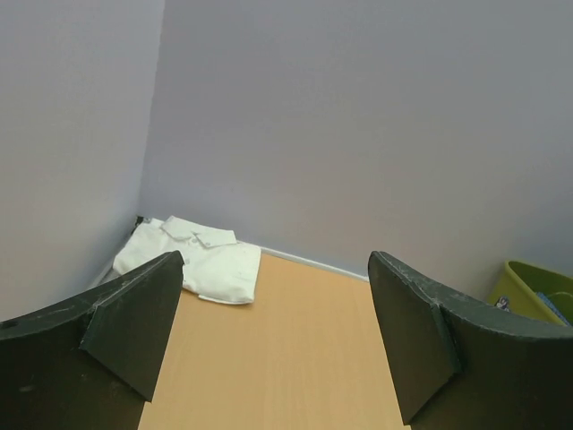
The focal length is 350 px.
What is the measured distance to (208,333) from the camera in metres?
0.606

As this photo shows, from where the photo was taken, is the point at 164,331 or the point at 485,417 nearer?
the point at 485,417

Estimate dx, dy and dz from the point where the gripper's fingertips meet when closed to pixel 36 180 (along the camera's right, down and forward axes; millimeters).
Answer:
(-300, -64, 270)

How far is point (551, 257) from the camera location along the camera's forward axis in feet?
3.050

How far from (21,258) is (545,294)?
119.1cm

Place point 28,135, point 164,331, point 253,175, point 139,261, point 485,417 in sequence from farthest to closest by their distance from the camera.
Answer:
point 253,175 > point 139,261 > point 28,135 > point 164,331 > point 485,417

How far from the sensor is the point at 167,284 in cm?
13.2

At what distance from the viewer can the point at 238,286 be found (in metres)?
0.704

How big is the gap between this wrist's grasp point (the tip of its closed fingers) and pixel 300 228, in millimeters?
747

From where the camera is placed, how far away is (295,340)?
0.659m

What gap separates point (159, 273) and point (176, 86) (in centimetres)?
71.5

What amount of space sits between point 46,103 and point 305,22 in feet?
1.610

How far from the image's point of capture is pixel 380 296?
13.5 centimetres

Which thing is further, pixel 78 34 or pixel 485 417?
pixel 78 34

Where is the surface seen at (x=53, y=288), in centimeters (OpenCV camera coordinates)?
(-36.6, 10.7, 53.8)

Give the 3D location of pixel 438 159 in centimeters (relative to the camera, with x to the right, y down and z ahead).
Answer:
(34.5, -13.9, 80.6)

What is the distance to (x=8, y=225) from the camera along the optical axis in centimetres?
39.3

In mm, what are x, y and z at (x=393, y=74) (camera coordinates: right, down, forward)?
(216, -301, 721)

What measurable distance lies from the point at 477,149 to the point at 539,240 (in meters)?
0.330

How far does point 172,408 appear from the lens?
0.474m

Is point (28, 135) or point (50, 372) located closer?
point (50, 372)

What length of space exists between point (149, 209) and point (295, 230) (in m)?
0.370

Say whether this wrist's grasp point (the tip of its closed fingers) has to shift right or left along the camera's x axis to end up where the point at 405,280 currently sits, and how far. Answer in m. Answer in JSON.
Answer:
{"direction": "right", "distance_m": 0.041}

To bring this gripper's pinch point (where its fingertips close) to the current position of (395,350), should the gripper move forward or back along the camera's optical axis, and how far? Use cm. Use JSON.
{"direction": "back", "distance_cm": 3.2}

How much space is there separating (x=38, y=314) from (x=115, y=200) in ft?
2.245

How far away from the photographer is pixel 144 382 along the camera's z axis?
0.111m

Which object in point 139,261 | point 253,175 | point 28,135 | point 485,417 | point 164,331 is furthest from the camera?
point 253,175
